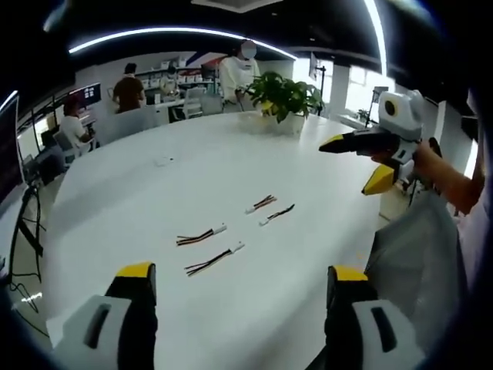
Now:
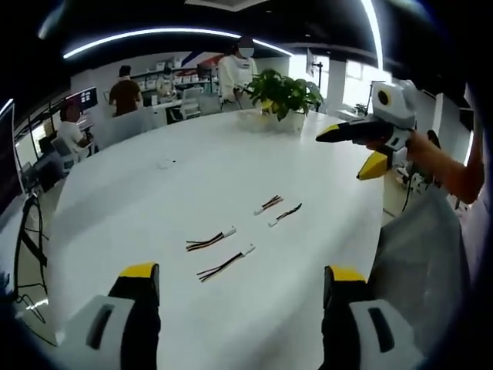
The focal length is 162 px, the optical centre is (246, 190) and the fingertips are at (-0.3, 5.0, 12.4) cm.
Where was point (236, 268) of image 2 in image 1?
[225, 265]
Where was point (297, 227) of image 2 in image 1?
[290, 227]
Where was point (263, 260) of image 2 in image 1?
[253, 258]
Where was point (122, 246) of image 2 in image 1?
[116, 240]
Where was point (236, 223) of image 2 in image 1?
[227, 220]
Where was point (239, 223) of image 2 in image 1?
[229, 221]
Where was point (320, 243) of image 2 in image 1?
[312, 244]
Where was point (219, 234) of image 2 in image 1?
[209, 231]
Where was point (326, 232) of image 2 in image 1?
[319, 234]
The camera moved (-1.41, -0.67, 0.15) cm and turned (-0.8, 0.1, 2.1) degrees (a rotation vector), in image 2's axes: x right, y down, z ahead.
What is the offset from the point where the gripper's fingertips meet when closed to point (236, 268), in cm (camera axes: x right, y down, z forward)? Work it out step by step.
Match in image 1: (225, 265)
Lens distortion: small
Corrected for the turn = (225, 265) rotated by (0.8, -0.1, -2.1) degrees = (228, 263)
Shift in x = 228 - 236 = -8 px, too small to triangulate
Depth ≈ 22.0 cm
Right of the camera ≈ -1.4 cm
Down from the camera ≈ 11.5 cm
Offset = (right, down, depth) - fingertips = (-1.4, 11.5, 22.0) - (-0.3, 5.0, 12.4) = (-1.1, 6.5, 9.6) cm
Between the fingers? no
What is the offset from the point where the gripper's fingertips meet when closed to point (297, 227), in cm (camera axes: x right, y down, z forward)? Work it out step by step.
Match in image 1: (290, 227)
Lens distortion: small
Corrected for the turn = (290, 227) rotated by (0.8, -0.1, -2.1) degrees = (291, 223)
Shift in x = 291 - 297 = -6 px, too small to triangulate
Depth ≈ 28.7 cm
Right of the camera ≈ 9.6 cm
Down from the camera ≈ 6.7 cm
Offset = (right, down, depth) - fingertips = (9.6, 6.7, 28.7) - (-0.3, 5.0, 12.4) = (9.9, 1.7, 16.3) cm
Between the fingers? no
